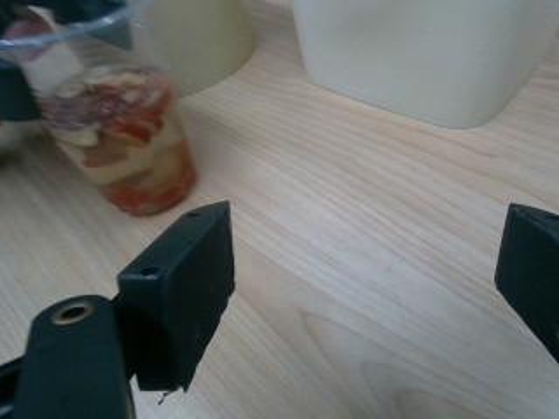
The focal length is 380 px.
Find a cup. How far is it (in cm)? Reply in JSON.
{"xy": [77, 44], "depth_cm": 13.4}
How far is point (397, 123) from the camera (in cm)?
23.0
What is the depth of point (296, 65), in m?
0.293
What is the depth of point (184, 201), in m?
0.205
